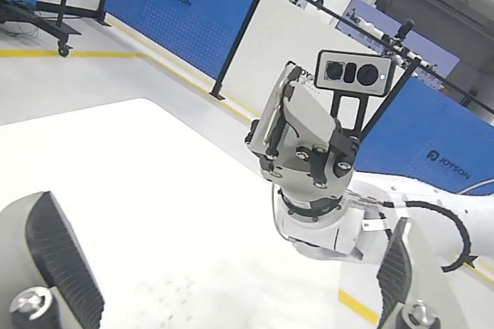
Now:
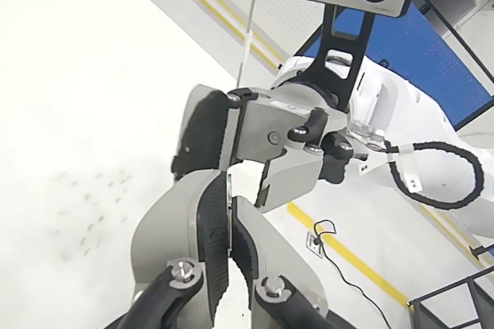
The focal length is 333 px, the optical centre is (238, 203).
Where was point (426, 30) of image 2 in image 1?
[473, 120]
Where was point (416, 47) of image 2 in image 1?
[465, 133]
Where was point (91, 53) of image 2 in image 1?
[164, 188]
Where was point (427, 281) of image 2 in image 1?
out of view
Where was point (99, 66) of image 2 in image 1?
[170, 197]
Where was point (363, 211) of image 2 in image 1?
hidden
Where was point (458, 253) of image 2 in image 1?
out of view
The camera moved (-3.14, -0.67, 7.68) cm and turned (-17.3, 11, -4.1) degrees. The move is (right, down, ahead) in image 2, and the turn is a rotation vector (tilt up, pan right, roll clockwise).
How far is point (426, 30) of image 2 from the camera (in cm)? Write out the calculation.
Same point in image 1: (473, 120)
Lens distortion: too large to triangulate
Estimated depth ≈ 249.9 cm
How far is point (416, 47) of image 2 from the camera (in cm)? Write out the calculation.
Same point in image 1: (465, 133)
Lens distortion: too large to triangulate
Estimated depth ≈ 258.3 cm
